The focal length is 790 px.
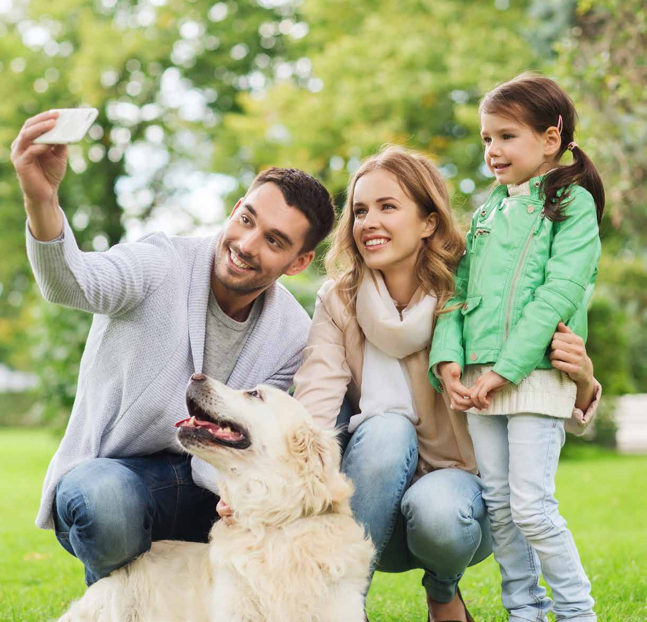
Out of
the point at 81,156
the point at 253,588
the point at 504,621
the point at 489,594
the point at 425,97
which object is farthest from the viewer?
the point at 81,156

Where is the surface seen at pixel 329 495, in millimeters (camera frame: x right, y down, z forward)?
(22, 649, 2764)

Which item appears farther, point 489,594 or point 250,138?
point 250,138

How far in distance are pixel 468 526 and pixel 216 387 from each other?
3.53 ft

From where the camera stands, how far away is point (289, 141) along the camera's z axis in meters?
15.9

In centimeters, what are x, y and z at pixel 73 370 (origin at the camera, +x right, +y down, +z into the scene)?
(-364, 87, 1146)

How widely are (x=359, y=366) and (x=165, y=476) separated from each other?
3.02ft

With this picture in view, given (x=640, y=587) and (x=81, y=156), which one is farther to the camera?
(x=81, y=156)

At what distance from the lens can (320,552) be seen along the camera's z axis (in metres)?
2.70

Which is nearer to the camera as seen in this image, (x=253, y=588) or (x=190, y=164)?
(x=253, y=588)

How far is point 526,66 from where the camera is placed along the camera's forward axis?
13680 millimetres

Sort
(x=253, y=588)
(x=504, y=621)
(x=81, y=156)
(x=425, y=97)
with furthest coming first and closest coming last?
(x=81, y=156), (x=425, y=97), (x=504, y=621), (x=253, y=588)

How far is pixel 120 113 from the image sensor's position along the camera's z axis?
1802 cm

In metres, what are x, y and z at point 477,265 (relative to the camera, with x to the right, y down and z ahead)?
(0.60, -0.18, 3.06)

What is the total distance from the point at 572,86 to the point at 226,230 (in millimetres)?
6369

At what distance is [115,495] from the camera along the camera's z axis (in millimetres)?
2896

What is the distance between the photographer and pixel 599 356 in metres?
12.2

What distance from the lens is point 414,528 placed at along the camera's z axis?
9.71ft

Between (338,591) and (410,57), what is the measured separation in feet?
43.2

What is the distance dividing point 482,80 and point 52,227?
11.7m

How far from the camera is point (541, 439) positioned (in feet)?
9.18

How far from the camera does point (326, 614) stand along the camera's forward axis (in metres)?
2.65

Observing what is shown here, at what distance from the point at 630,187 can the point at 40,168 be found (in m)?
8.45
